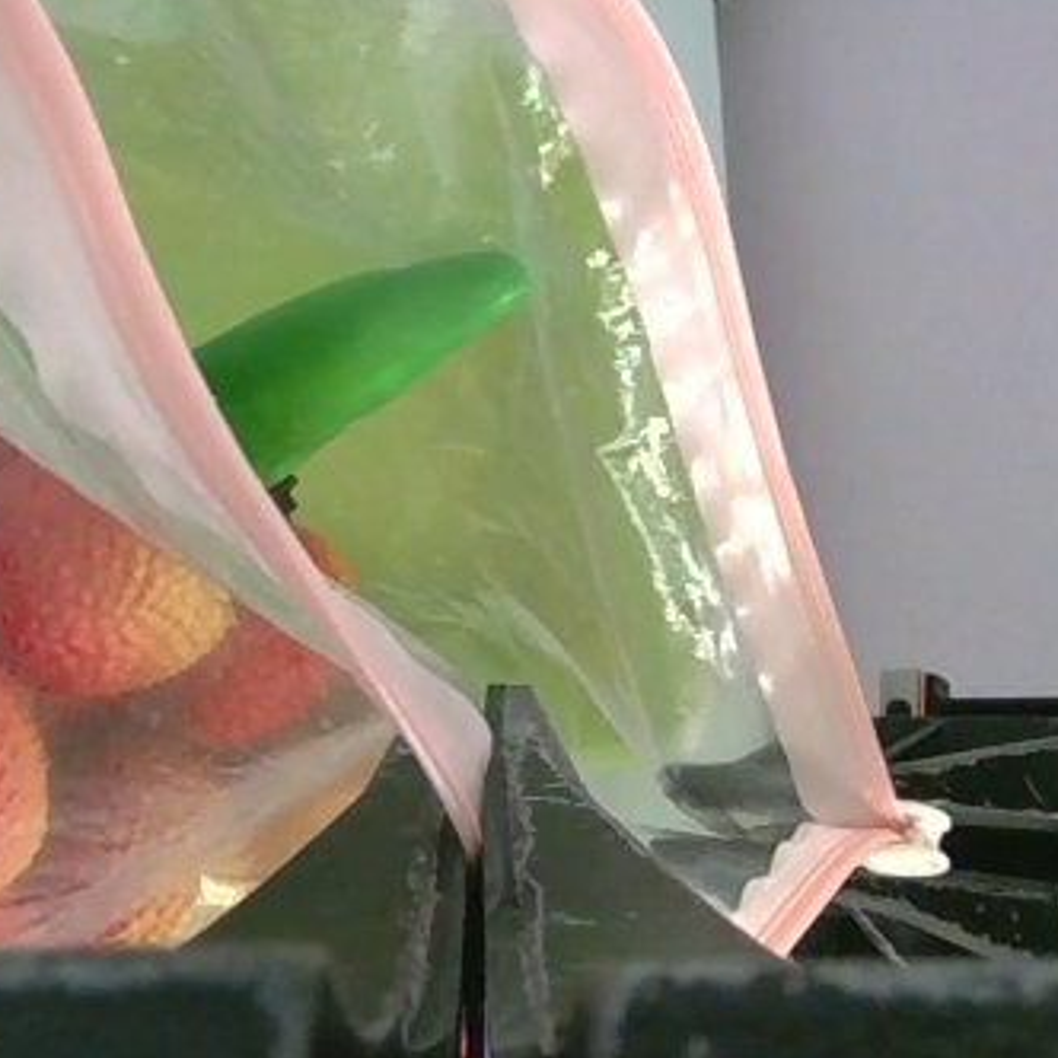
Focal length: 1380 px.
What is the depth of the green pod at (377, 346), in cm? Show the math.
True size: about 1.7 cm
Edge pixels: (342, 282), (403, 394)
Size in pixels = sqrt((403 - 342)^2 + (394 - 282)^2) = 128 px
Distance = focal length * true size / size in pixels = 1380 * 1.7 / 128 = 18.3 cm
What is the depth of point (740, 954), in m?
0.082
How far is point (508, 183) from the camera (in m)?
0.176
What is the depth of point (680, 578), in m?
0.210
